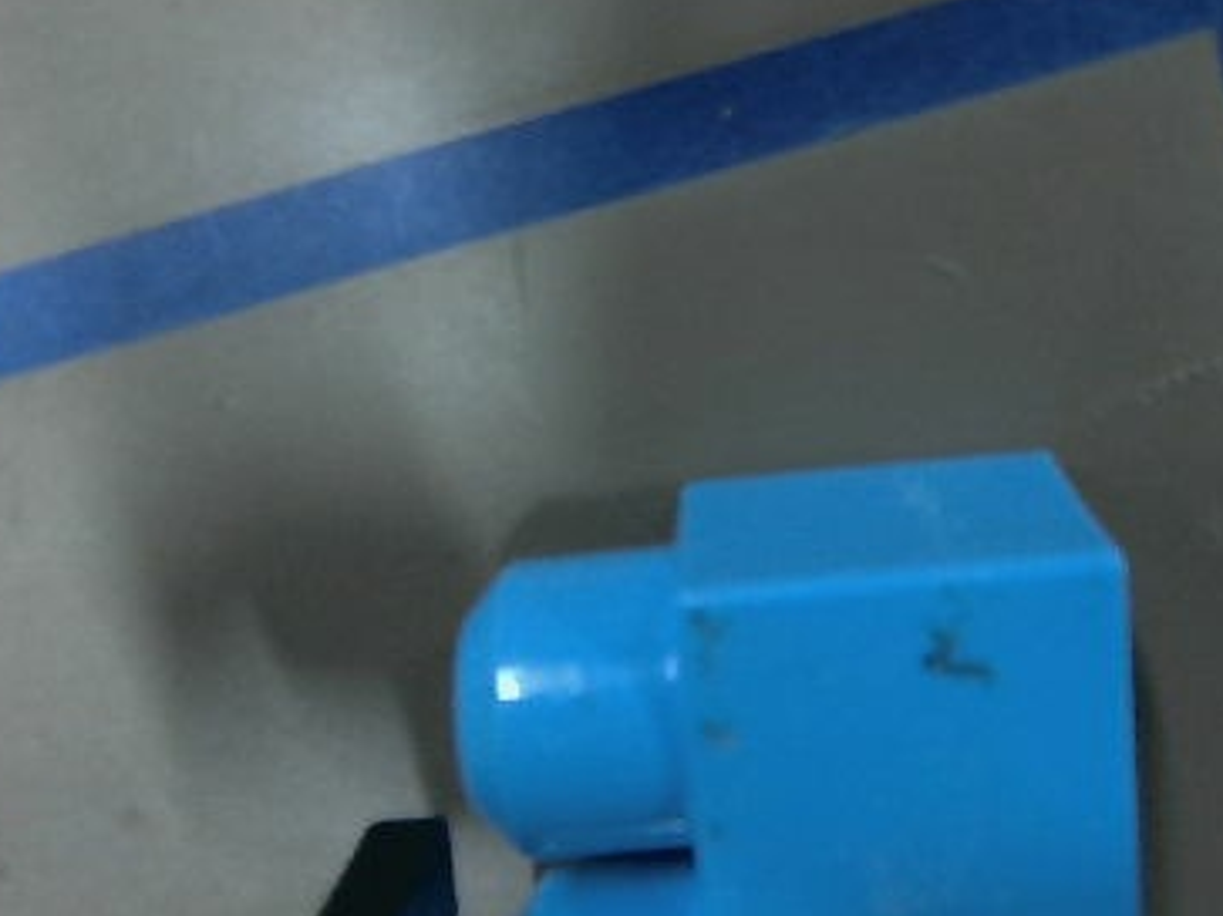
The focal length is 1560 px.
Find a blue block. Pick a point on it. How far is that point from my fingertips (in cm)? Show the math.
Where the fingertips would meet: at (942, 842), depth: about 16.0 cm
Blue block: at (847, 705), depth: about 13.2 cm
Ahead = object depth - fingertip depth = 13.2 - 16.0 = -2.8 cm
Right of the fingertips: about -1.0 cm
Down from the fingertips: about -2.2 cm
Total distance = sqrt(ahead^2 + right^2 + down^2) = sqrt((-2.8)^2 + (-1.0)^2 + (-2.2)^2) = 3.7 cm
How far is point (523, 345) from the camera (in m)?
0.158
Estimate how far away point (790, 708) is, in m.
0.131
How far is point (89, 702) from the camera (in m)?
0.161
